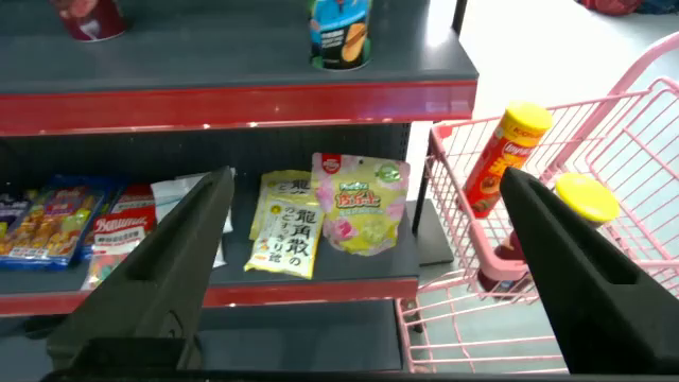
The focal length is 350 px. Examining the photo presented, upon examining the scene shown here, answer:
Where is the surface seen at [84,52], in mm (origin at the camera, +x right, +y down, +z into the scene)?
(-303, -168, 421)

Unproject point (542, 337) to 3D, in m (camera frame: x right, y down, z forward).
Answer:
(0.646, 0.457, 1.099)

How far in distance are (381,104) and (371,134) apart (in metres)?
0.43

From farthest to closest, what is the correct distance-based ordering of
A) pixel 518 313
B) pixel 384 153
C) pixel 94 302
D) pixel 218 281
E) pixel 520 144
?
pixel 518 313 → pixel 384 153 → pixel 218 281 → pixel 520 144 → pixel 94 302

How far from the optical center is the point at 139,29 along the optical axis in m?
0.47

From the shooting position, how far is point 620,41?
246.6 cm

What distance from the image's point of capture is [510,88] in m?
2.14

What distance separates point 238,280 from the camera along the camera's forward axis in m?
0.67

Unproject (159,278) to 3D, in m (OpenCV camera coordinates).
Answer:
(-0.039, 0.019, 0.078)

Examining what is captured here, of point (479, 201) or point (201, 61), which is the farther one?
point (479, 201)

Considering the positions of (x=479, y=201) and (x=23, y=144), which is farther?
(x=23, y=144)

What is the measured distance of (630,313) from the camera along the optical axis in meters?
0.07

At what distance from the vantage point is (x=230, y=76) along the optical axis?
35.9cm

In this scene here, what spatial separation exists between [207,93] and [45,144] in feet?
2.22

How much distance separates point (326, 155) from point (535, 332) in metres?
0.97

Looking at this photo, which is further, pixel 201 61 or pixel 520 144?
pixel 520 144

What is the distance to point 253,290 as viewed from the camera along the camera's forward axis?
673mm

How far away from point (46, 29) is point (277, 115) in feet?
1.27

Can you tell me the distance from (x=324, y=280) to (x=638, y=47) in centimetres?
296.3

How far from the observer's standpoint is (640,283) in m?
0.08

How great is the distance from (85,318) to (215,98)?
0.32 meters

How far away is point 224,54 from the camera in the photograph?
0.40 m

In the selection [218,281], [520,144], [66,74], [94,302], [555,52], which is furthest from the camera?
[555,52]
